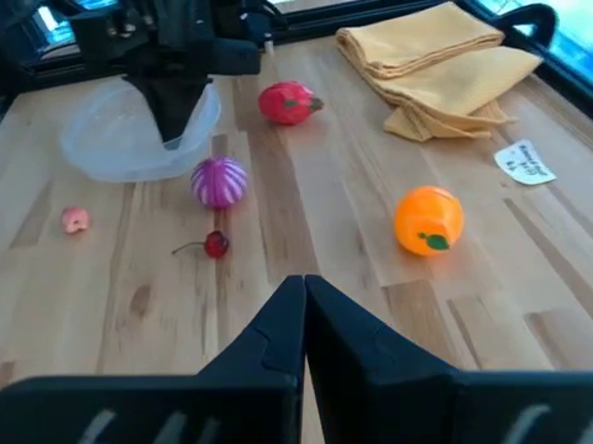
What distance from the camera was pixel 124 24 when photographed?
0.29 m

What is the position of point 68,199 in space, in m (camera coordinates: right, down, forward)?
(-0.252, -0.025, 0.426)

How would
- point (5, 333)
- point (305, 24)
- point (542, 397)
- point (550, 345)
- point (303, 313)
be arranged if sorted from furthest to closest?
point (305, 24) > point (5, 333) > point (550, 345) > point (303, 313) > point (542, 397)

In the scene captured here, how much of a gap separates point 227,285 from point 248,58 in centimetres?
18.7

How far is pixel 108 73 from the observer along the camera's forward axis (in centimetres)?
61.8

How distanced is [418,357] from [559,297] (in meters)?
0.30

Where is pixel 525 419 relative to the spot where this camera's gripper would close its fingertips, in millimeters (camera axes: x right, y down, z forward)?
(18, -1, -72)

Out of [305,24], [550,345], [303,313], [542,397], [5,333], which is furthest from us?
[305,24]

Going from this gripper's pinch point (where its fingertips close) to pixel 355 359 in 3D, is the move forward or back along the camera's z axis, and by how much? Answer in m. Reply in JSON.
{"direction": "back", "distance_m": 0.046}

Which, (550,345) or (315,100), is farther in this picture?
(315,100)

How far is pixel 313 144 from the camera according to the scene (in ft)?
1.51

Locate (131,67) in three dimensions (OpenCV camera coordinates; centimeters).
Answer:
(-13.7, -12.9, 32.5)

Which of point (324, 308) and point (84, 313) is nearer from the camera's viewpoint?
point (324, 308)

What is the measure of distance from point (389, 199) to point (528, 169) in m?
0.14

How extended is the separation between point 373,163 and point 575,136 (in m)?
0.21

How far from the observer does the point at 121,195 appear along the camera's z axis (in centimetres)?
42.4

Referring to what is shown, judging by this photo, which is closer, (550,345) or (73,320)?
(550,345)

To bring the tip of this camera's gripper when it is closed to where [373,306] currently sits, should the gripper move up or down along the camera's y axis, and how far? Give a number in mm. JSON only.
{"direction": "down", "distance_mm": 46}

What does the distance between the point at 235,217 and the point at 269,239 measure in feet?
0.15

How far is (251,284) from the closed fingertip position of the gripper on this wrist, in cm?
23.2

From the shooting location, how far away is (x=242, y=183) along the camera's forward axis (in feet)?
1.31

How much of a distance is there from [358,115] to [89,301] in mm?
360

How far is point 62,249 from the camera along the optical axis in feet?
1.23

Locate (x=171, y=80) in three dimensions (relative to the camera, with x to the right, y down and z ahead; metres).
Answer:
(-0.108, -0.122, 0.340)

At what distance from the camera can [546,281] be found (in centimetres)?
32.1

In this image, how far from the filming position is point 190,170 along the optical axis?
44.4 cm

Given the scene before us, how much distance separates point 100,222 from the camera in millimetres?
397
